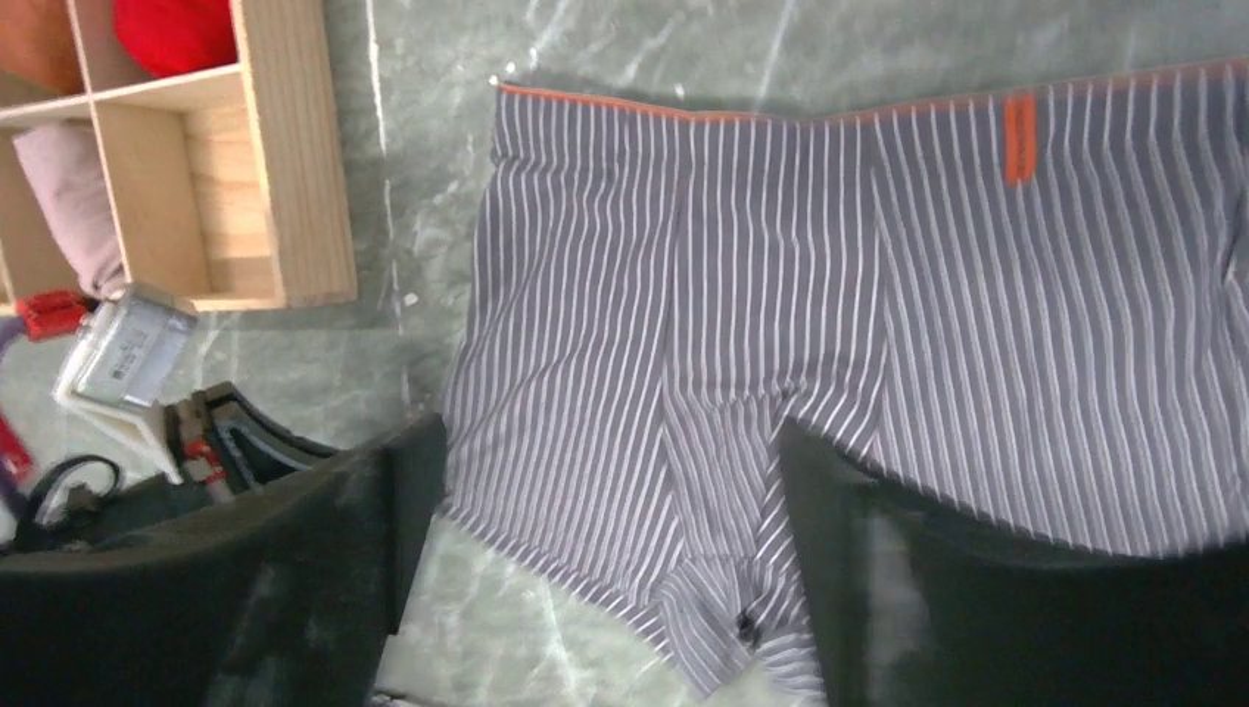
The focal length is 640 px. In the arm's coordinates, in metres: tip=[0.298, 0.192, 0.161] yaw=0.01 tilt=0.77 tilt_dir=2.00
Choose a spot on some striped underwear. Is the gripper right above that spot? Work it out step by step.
Striped underwear: at (825, 295)
Where the gripper would land: (749, 337)
Gap right in the picture ~ 0.031 m
Gap up in the picture ~ 0.020 m
Picture right, in the arm's axes = (cos(yaw), sin(yaw)) = (cos(0.01), sin(0.01)) = (1.000, 0.010)
Picture up, in the arm's axes = (-sin(yaw), cos(yaw)) = (-0.010, 1.000)
Move = gap right * picture right + gap up * picture up = 0.031 * (1.000, 0.010) + 0.020 * (-0.010, 1.000) = (0.031, 0.020) m
Goal = tip + move = (0.298, 0.192) + (0.031, 0.020) = (0.329, 0.212) m
Length of the move = sqrt(0.031**2 + 0.020**2) = 0.037 m
Lined up (within 0.02 m)? 0.037 >= 0.02, so no
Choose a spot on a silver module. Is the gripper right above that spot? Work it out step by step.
Silver module: at (124, 346)
Where the gripper would land: (749, 337)
Gap right in the picture ~ -0.203 m
Gap up in the picture ~ 0.006 m
Picture right, in the arm's axes = (cos(yaw), sin(yaw)) = (cos(0.01), sin(0.01)) = (1.000, 0.010)
Picture up, in the arm's axes = (-sin(yaw), cos(yaw)) = (-0.010, 1.000)
Move = gap right * picture right + gap up * picture up = -0.203 * (1.000, 0.010) + 0.006 * (-0.010, 1.000) = (-0.203, 0.004) m
Goal = tip + move = (0.298, 0.192) + (-0.203, 0.004) = (0.095, 0.196) m
Length of the move = sqrt((-0.203)**2 + 0.004**2) = 0.203 m
Lined up (within 0.02 m)? 0.203 >= 0.02, so no
